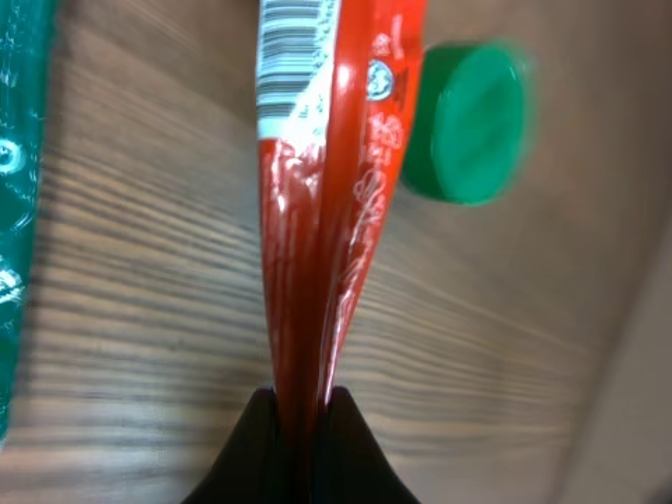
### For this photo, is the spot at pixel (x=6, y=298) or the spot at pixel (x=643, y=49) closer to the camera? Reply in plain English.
That would be the spot at pixel (x=6, y=298).

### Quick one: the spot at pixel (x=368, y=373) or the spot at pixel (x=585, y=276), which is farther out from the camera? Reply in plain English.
The spot at pixel (x=585, y=276) is more distant.

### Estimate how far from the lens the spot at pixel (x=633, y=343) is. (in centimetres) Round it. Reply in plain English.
Estimated at 72 cm.

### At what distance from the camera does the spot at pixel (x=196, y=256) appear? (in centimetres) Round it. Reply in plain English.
Somewhere near 22 cm.

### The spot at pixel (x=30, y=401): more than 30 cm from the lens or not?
No

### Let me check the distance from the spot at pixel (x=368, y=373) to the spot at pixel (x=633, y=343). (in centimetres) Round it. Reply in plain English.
That's roughly 58 cm.

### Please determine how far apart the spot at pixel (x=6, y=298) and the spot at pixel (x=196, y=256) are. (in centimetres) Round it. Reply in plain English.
The distance is about 8 cm.

